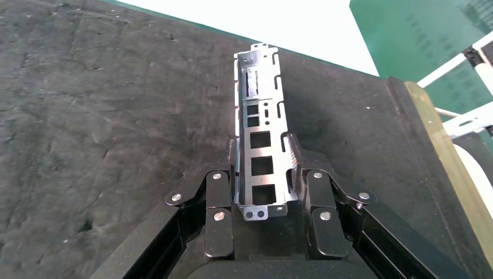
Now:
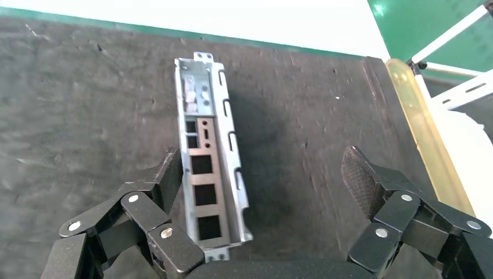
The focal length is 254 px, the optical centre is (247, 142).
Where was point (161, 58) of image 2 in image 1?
[222, 52]
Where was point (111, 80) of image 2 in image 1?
[182, 64]
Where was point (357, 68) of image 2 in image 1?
[382, 86]
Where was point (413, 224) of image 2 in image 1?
on the gripper
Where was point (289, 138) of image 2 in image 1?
[331, 136]
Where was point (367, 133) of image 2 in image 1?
[395, 141]
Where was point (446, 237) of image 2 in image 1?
on the gripper
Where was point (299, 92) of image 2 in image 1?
[336, 98]
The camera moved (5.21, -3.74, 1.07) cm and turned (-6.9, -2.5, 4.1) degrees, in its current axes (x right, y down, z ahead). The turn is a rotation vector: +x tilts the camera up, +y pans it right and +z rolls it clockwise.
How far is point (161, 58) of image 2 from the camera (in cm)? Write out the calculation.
In image 1: (222, 52)
Lens distortion: small
With the camera's turn undone = (222, 52) rotated by (6.9, 2.5, -4.1) degrees = (224, 18)
Parallax in x = 224 - 161 = 63 px
Pixels from centre = 224 - 247 = -23 px
Depth = (focal length * move right - pixels from centre * move ahead) / parallax = (254 * 5.21 - (-23) * 1.07) / 63 = (1323.34 - (-24.61)) / 63 = 1347.95 / 63 = 21.4 cm
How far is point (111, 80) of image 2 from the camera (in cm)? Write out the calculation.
In image 1: (182, 64)
Lens distortion: small
With the camera's turn undone = (182, 64) rotated by (6.9, 2.5, -4.1) degrees = (184, 35)
Parallax in x = 184 - 111 = 73 px
Pixels from centre = 184 - 247 = -63 px
Depth = (focal length * move right - pixels from centre * move ahead) / parallax = (254 * 5.21 - (-63) * 1.07) / 73 = (1323.34 - (-67.41)) / 73 = 1390.75 / 73 = 19.1 cm
